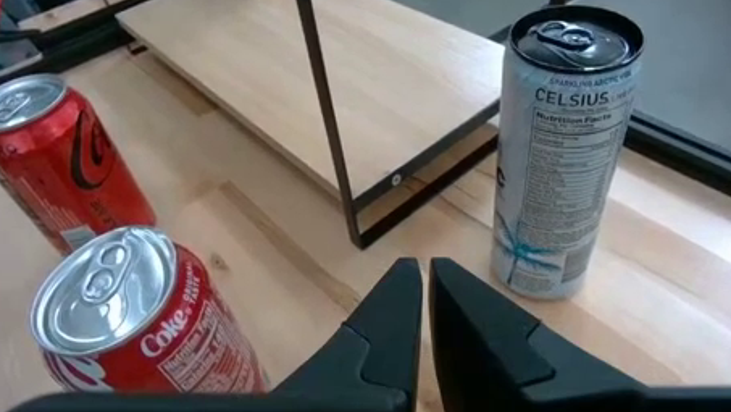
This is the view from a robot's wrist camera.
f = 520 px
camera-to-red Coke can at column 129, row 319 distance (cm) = 18.6
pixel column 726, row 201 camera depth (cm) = 33.6
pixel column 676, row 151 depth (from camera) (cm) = 35.8
